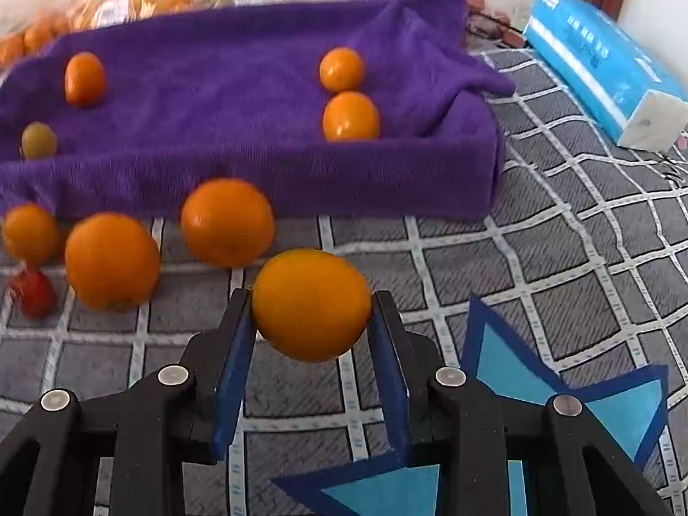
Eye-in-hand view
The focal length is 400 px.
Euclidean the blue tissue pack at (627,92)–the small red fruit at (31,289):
36.9 cm.
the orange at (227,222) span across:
4.0 cm.
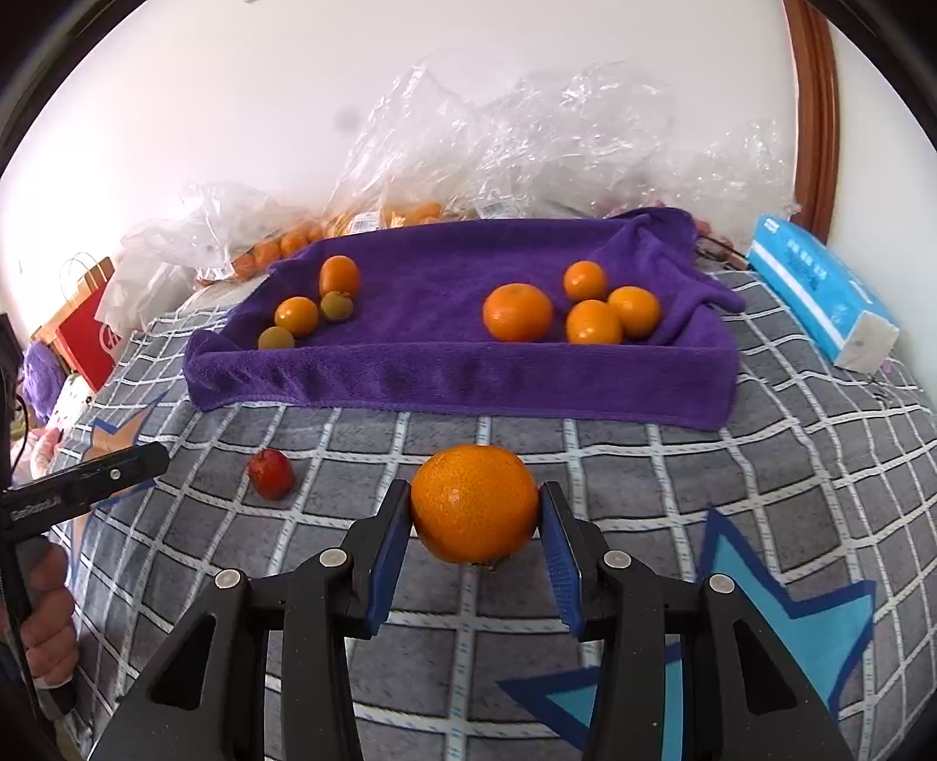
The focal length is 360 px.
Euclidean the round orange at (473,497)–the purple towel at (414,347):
9.2 cm.
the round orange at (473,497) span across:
3.8 cm.
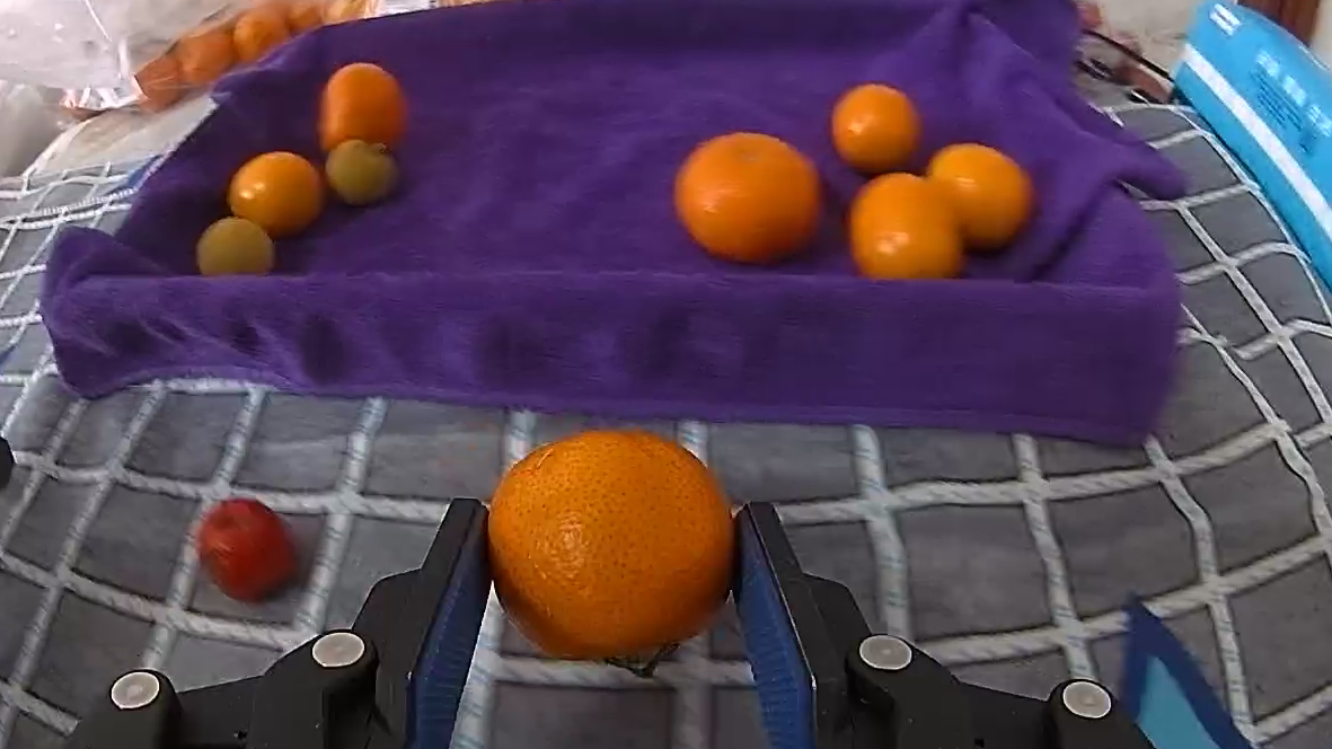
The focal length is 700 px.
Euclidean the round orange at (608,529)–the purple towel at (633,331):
6.3 cm.
